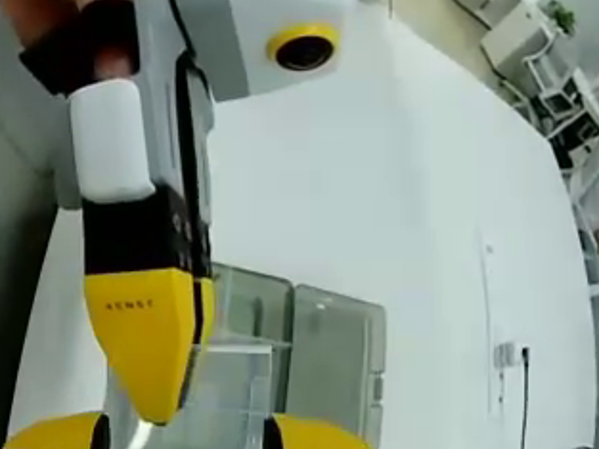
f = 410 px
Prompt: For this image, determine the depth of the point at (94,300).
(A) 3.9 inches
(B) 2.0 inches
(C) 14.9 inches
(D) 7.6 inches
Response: (A) 3.9 inches

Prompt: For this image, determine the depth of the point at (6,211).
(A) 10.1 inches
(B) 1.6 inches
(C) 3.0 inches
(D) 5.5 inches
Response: (A) 10.1 inches

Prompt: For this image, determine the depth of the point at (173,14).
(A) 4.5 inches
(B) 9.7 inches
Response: (A) 4.5 inches

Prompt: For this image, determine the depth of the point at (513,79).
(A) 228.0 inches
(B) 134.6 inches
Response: (B) 134.6 inches

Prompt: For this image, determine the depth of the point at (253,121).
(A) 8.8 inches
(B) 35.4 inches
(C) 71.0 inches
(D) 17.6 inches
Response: (D) 17.6 inches

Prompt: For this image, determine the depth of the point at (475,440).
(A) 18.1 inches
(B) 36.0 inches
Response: (A) 18.1 inches

